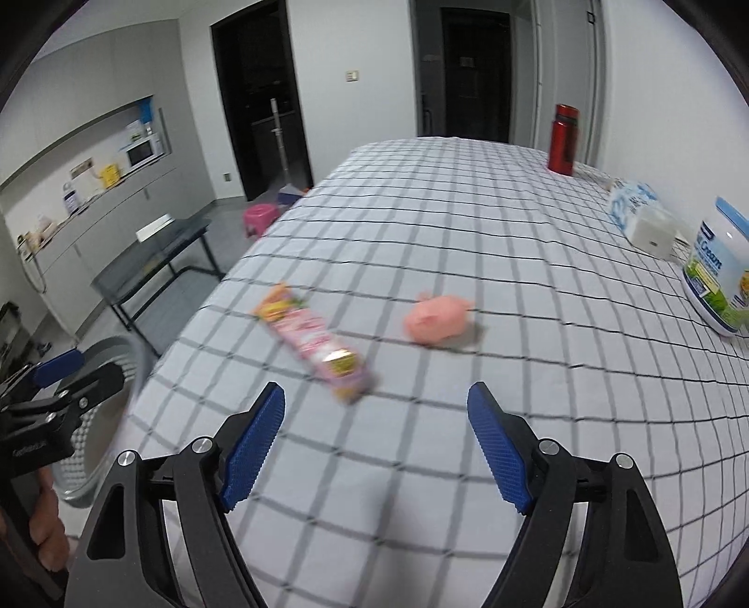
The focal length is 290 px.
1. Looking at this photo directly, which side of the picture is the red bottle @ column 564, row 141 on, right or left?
right
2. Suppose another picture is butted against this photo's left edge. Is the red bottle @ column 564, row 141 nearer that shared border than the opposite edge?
no
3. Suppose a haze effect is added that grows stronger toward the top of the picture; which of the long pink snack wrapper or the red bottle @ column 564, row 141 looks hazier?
the red bottle
